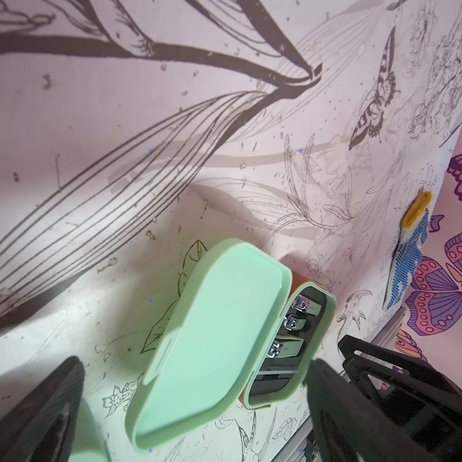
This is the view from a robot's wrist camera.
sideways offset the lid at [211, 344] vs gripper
0.8 cm right

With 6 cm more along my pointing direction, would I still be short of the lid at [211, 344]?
no

